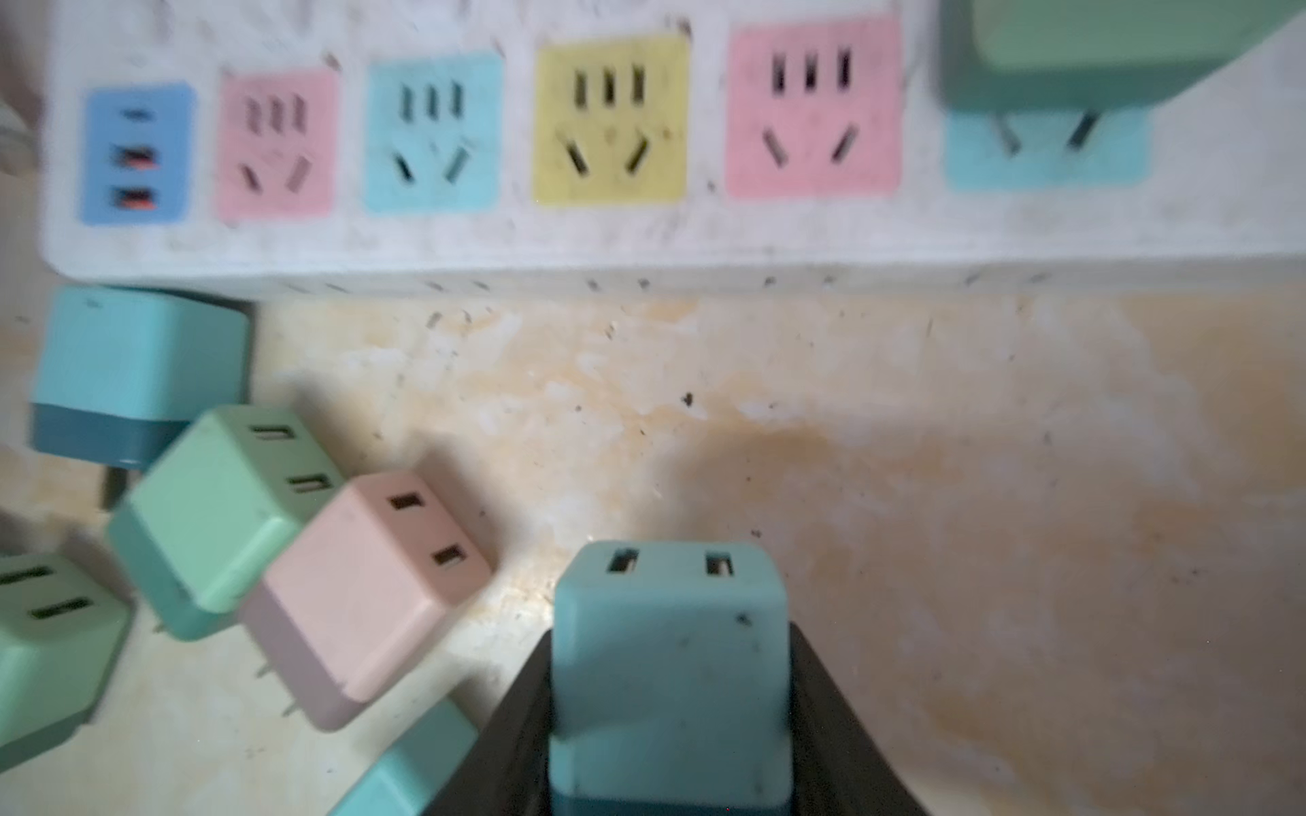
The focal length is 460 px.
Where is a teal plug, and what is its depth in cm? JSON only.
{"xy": [668, 616], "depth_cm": 6.7}
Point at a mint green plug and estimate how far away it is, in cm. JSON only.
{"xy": [247, 477], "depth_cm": 11.6}
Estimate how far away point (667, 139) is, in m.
0.10
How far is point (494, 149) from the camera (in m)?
0.10
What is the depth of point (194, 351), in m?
0.13
